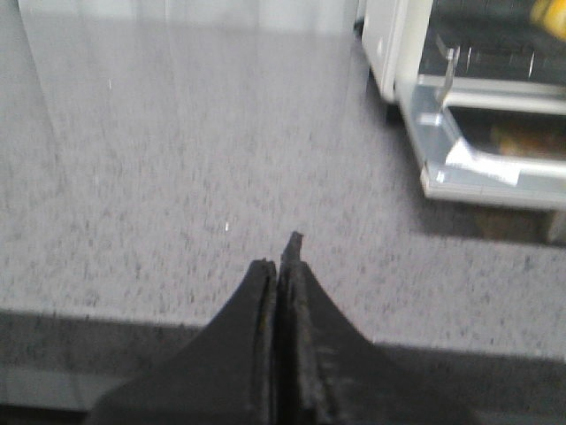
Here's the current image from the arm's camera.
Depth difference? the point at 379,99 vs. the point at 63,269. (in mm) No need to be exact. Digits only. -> 242
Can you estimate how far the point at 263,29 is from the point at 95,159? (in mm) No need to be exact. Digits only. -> 502
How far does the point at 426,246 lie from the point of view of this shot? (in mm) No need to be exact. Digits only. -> 238
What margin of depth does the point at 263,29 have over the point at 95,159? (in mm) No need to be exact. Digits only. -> 424
